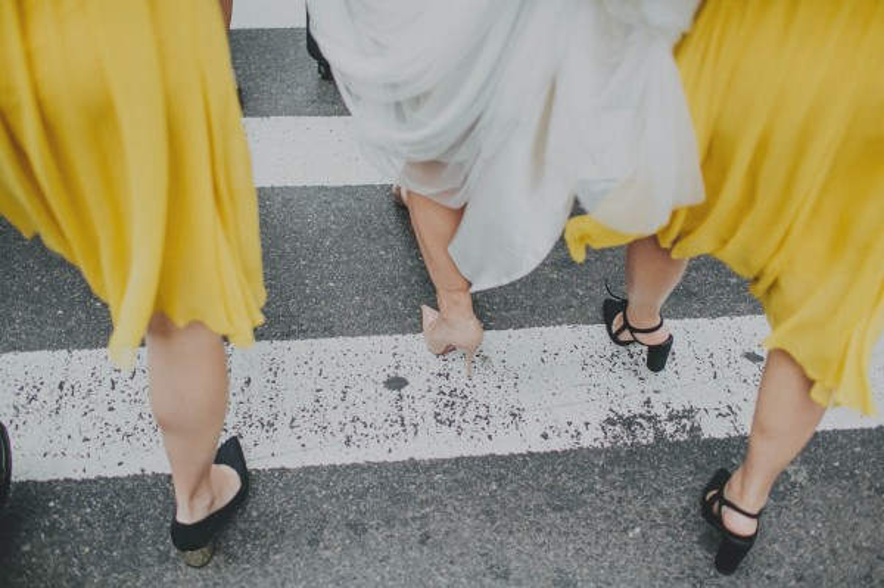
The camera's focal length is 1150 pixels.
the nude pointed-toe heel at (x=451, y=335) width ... 0.07 m
